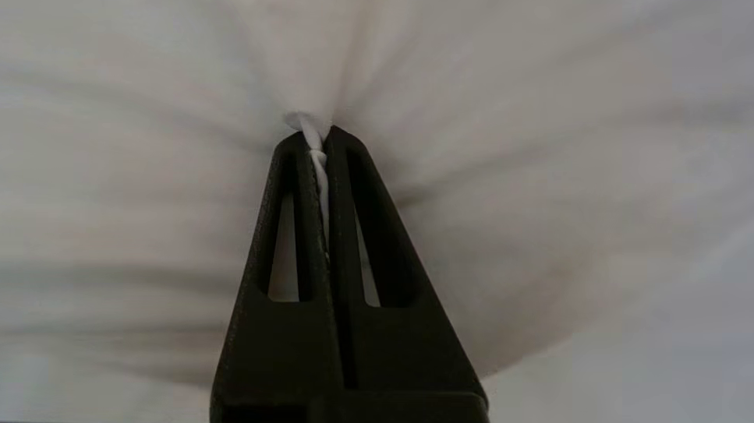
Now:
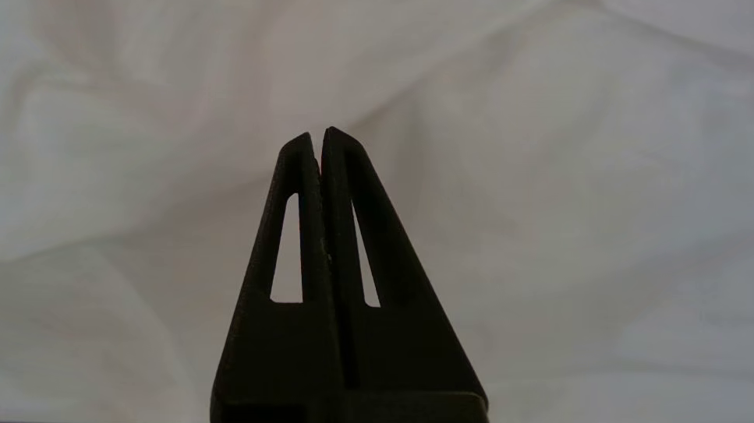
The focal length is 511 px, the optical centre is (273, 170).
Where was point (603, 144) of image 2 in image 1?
out of view
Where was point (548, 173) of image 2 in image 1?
out of view
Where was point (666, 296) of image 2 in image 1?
out of view
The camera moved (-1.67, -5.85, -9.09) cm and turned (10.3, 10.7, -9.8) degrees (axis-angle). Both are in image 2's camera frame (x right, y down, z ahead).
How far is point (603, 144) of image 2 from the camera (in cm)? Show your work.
Same point in image 1: out of view, so can't triangulate
Depth by eye ≈ 20.9 cm
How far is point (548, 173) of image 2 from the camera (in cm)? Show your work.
Same point in image 1: out of view, so can't triangulate
Depth by eye ≈ 20.7 cm
